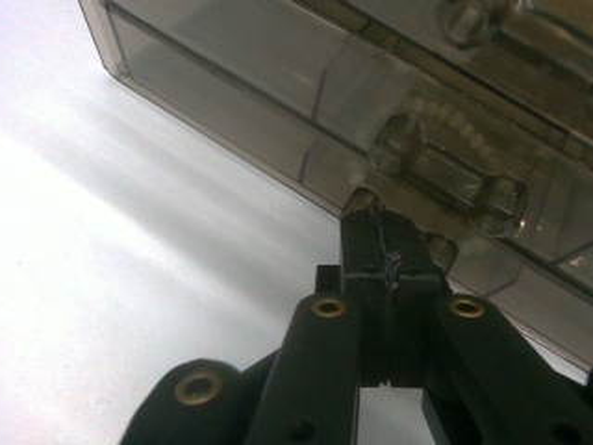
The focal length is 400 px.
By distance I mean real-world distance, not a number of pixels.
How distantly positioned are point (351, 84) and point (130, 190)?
0.081m

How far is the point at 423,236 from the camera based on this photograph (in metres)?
0.094

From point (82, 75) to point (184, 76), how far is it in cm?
5.0

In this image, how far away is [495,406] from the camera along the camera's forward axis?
1.91 inches

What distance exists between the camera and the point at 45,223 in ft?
0.415

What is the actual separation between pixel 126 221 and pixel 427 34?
0.102 m

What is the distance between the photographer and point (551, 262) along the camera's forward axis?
0.311ft

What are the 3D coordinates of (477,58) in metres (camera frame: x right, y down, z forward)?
(0.031, -0.028, 0.066)

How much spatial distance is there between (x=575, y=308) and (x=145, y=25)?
14.4cm

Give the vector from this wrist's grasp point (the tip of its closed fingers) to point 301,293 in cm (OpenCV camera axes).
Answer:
(-1.7, 1.6, 1.4)

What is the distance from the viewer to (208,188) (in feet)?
0.452

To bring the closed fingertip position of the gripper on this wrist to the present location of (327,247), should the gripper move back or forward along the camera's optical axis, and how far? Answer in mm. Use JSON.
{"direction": "forward", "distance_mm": 21}

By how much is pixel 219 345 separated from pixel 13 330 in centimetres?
5.3

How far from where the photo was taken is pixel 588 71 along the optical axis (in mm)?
56

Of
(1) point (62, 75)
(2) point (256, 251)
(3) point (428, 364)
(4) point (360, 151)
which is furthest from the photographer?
(1) point (62, 75)

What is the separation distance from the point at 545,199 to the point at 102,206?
0.123m

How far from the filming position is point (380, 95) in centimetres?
8.7

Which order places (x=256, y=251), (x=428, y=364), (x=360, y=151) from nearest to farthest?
1. (x=428, y=364)
2. (x=360, y=151)
3. (x=256, y=251)

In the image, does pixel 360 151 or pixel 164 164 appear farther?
pixel 164 164

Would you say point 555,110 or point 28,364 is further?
point 28,364

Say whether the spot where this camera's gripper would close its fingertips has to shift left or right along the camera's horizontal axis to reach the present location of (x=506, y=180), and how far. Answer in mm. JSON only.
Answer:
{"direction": "right", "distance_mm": 26}

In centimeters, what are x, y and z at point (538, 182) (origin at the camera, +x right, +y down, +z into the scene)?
(5.0, -0.8, 7.9)

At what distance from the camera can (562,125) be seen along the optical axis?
67 mm

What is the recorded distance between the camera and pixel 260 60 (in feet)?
0.333

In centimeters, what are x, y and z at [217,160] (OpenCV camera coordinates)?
(-2.7, -2.2, 14.3)

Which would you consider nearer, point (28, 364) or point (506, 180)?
point (506, 180)

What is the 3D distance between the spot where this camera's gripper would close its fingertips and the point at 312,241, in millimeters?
26
